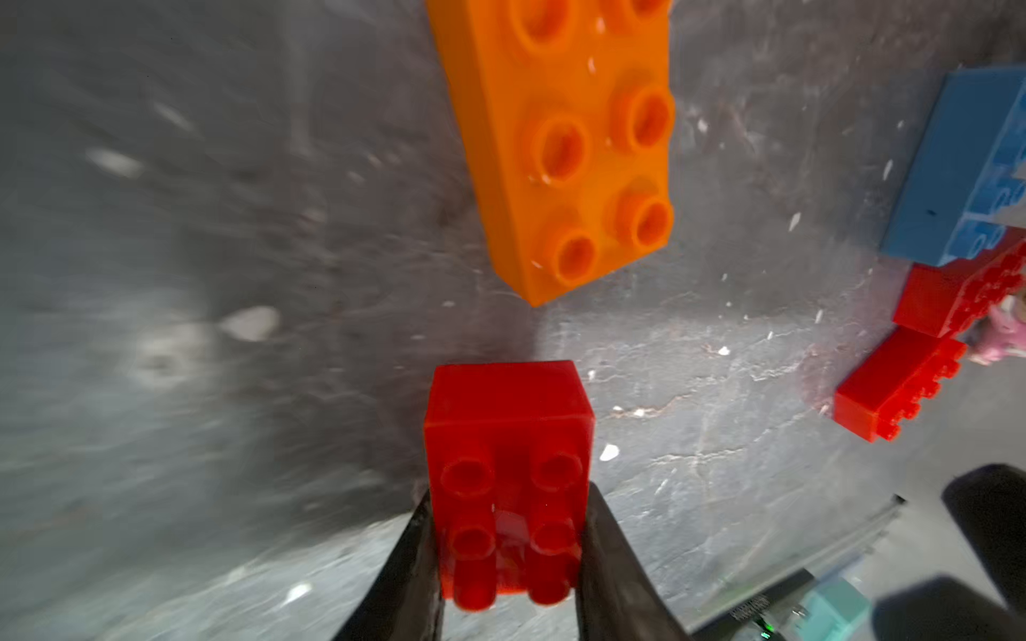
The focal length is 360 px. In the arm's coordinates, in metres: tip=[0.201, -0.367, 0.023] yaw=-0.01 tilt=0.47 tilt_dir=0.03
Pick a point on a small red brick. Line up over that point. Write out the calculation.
Small red brick: pixel (508, 422)
Spot straight below the gripper: (512, 508)
Error right in the image ≈ -0.006 m
Error up in the image ≈ 0.039 m
Image right, in the arm's axes = (cos(yaw), sin(yaw)) = (cos(-0.01), sin(-0.01)) = (1.000, -0.010)
Image up, in the arm's axes = (-sin(yaw), cos(yaw)) = (0.010, 1.000)
Move = error right * image right + error up * image up = -0.006 * (1.000, -0.010) + 0.039 * (0.010, 1.000) = (-0.006, 0.039) m
Target = tip + move = (0.201, -0.367) + (-0.006, 0.039) = (0.195, -0.328) m
Distance to move = sqrt((-0.006)^2 + 0.039^2) = 0.039 m
Lined up before moving (within 0.02 m)? 0.039 >= 0.02, so no
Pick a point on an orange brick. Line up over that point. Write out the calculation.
Orange brick: pixel (560, 139)
Spot straight below the gripper: (512, 508)
Error right in the image ≈ 0.003 m
Error up in the image ≈ 0.085 m
Image right, in the arm's axes = (cos(yaw), sin(yaw)) = (cos(-0.01), sin(-0.01)) = (1.000, -0.010)
Image up, in the arm's axes = (-sin(yaw), cos(yaw)) = (0.010, 1.000)
Move = error right * image right + error up * image up = 0.003 * (1.000, -0.010) + 0.085 * (0.010, 1.000) = (0.004, 0.085) m
Target = tip + move = (0.201, -0.367) + (0.004, 0.085) = (0.205, -0.282) m
Distance to move = sqrt(0.004^2 + 0.085^2) = 0.085 m
Lined up before moving (within 0.02 m)? 0.085 >= 0.02, so no
